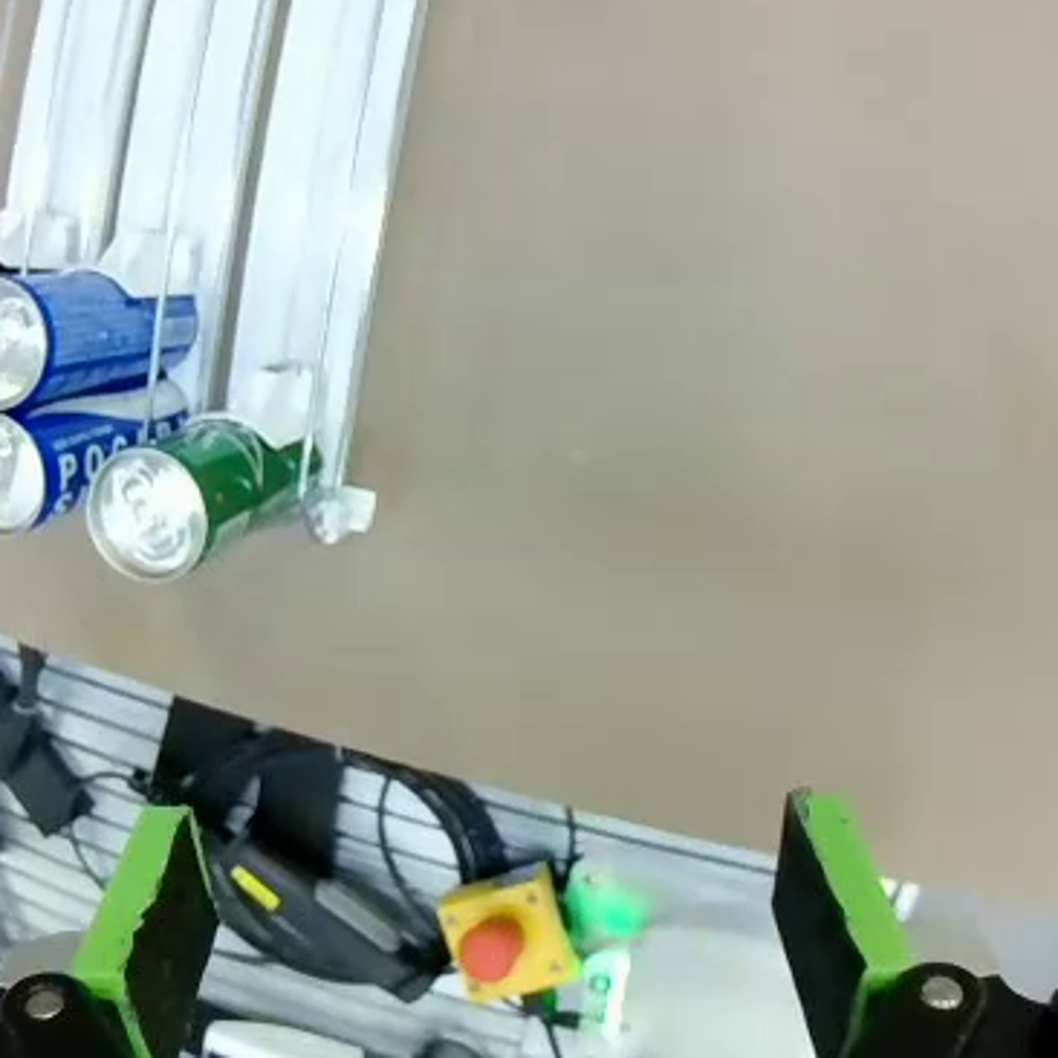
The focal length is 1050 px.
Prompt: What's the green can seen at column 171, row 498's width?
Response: 44 mm.

